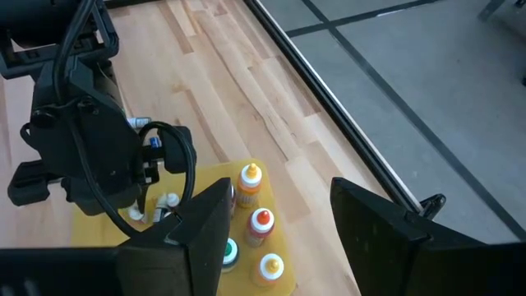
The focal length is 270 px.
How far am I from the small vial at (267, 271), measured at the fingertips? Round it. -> 22 cm.
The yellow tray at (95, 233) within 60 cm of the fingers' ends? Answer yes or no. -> Yes.
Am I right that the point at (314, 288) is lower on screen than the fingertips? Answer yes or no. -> Yes.
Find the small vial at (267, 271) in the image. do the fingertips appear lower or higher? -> Higher.
